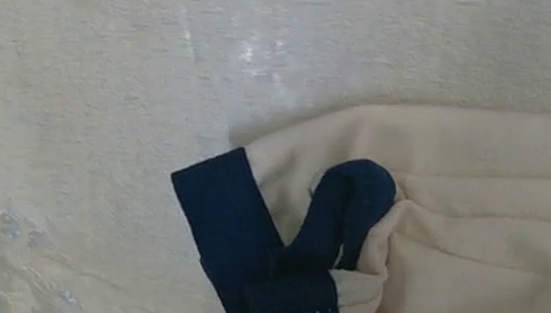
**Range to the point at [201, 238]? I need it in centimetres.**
The depth is 13.7 cm.

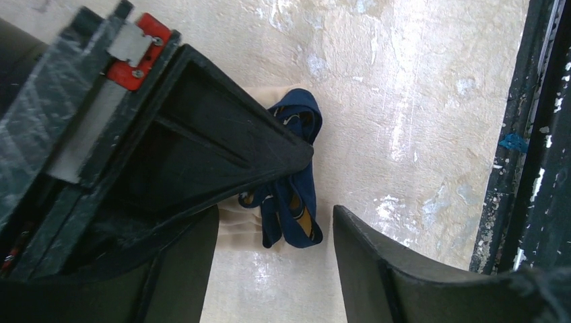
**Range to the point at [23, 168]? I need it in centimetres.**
The depth is 6.7 cm.

